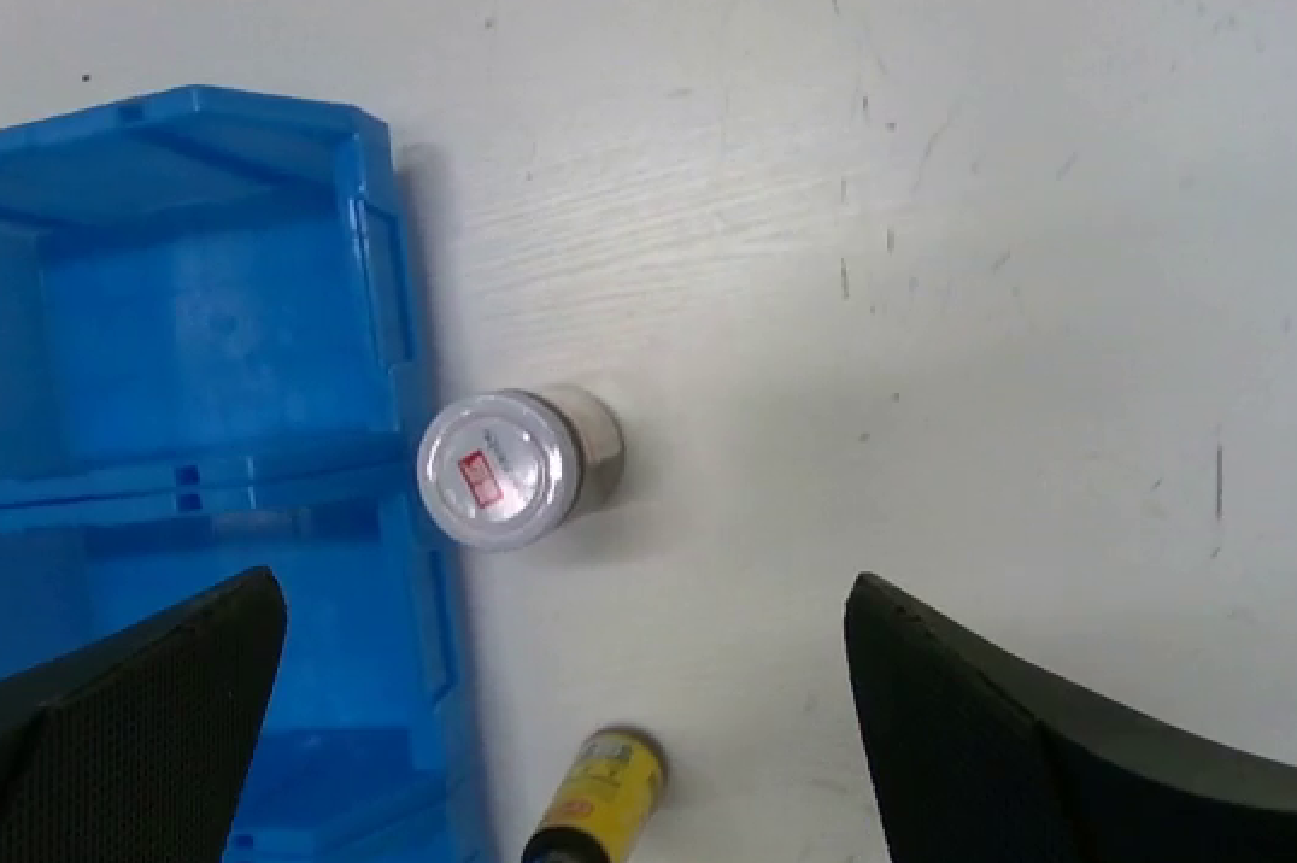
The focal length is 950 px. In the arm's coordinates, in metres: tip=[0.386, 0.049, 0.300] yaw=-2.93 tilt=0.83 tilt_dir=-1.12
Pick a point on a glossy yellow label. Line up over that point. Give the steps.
Glossy yellow label: at (608, 796)
Where the gripper would land: (745, 466)
Gap right in the image ≈ -0.046 m
Gap up in the image ≈ -0.131 m
Image right, in the arm's axes = (cos(yaw), sin(yaw)) = (cos(-2.93), sin(-2.93)) = (-0.978, -0.210)
Image up, in the arm's axes = (-sin(yaw), cos(yaw)) = (0.210, -0.978)
Move = gap right * image right + gap up * image up = -0.046 * (-0.978, -0.210) + (-0.131) * (0.210, -0.978) = (0.017, 0.138) m
New position = tip + move = (0.386, 0.049) + (0.017, 0.138) = (0.403, 0.187) m
Distance to move = sqrt(0.017^2 + 0.138^2) = 0.139 m
Lined up before moving (within 0.02 m)? 0.139 >= 0.02, so no
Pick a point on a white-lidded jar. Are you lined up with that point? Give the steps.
White-lidded jar: at (517, 464)
Where the gripper would land: (745, 466)
Gap right in the image ≈ -0.075 m
Gap up in the image ≈ 0.006 m
Image right, in the arm's axes = (cos(yaw), sin(yaw)) = (cos(-2.93), sin(-2.93)) = (-0.978, -0.210)
Image up, in the arm's axes = (-sin(yaw), cos(yaw)) = (0.210, -0.978)
Move = gap right * image right + gap up * image up = -0.075 * (-0.978, -0.210) + 0.006 * (0.210, -0.978) = (0.075, 0.010) m
New position = tip + move = (0.386, 0.049) + (0.075, 0.010) = (0.461, 0.059) m
Distance to move = sqrt(0.075^2 + 0.010^2) = 0.076 m
Lined up (within 0.02 m)? 0.076 >= 0.02, so no
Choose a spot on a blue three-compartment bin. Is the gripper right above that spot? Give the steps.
Blue three-compartment bin: at (131, 338)
Where the gripper would land: (745, 466)
Gap right in the image ≈ -0.322 m
Gap up in the image ≈ 0.060 m
Image right, in the arm's axes = (cos(yaw), sin(yaw)) = (cos(-2.93), sin(-2.93)) = (-0.978, -0.210)
Image up, in the arm's axes = (-sin(yaw), cos(yaw)) = (0.210, -0.978)
Move = gap right * image right + gap up * image up = -0.322 * (-0.978, -0.210) + 0.060 * (0.210, -0.978) = (0.328, 0.009) m
New position = tip + move = (0.386, 0.049) + (0.328, 0.009) = (0.714, 0.058) m
Distance to move = sqrt(0.328^2 + 0.009^2) = 0.328 m
Lined up (within 0.02 m)? 0.328 >= 0.02, so no
